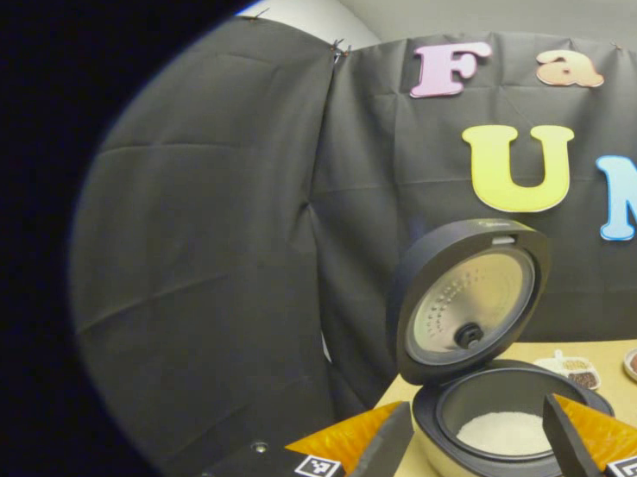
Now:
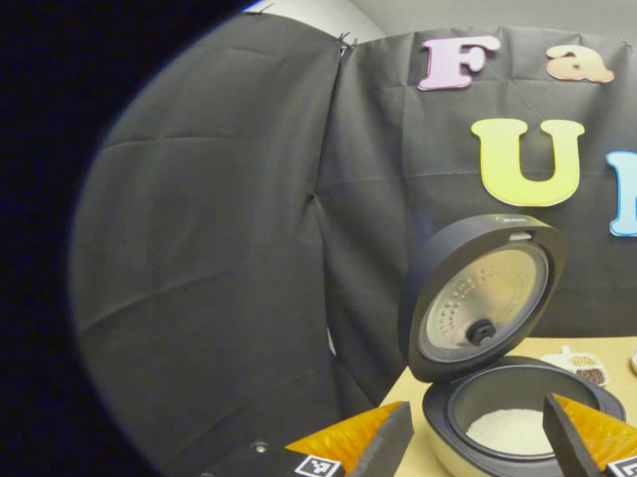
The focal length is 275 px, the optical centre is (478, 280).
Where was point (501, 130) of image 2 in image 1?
[491, 137]
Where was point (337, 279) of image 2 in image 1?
[331, 285]
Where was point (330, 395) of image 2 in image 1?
[324, 399]
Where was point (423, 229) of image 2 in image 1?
[415, 236]
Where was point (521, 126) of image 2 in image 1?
[512, 132]
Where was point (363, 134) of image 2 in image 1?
[356, 142]
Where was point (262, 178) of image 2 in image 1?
[257, 185]
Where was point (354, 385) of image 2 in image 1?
[348, 389]
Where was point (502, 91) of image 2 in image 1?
[493, 98]
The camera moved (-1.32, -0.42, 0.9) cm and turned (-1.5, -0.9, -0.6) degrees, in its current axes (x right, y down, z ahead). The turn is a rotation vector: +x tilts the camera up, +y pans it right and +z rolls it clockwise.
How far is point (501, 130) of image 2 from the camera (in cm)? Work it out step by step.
Same point in image 1: (491, 137)
Lens distortion: too large to triangulate
Depth by eye ~ 77.6 cm
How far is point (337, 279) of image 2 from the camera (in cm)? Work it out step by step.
Same point in image 1: (331, 285)
Lens distortion: too large to triangulate
Depth by eye ~ 90.5 cm
